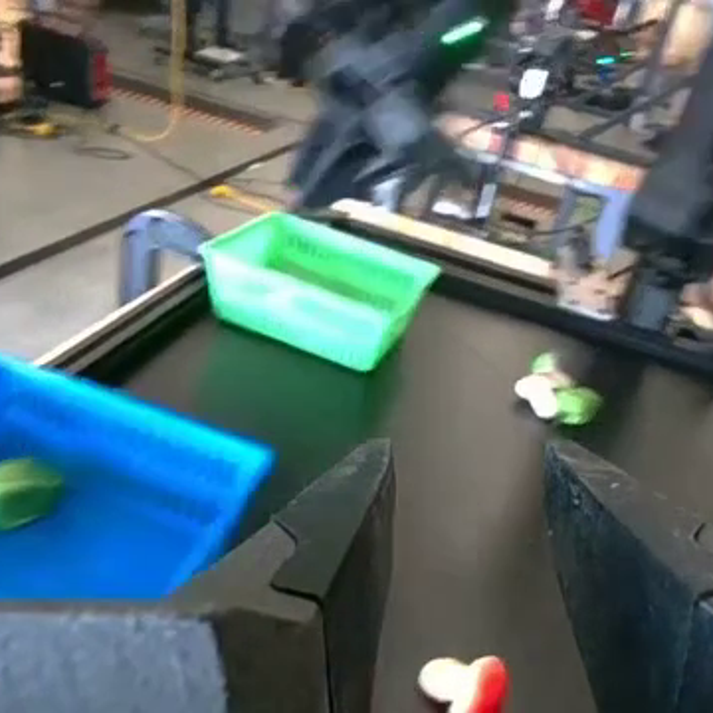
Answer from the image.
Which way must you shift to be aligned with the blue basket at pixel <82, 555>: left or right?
left
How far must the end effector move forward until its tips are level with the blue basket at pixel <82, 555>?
5.4 inches
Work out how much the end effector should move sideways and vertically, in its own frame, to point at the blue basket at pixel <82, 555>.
left: 6.2 inches, down: 4.7 inches
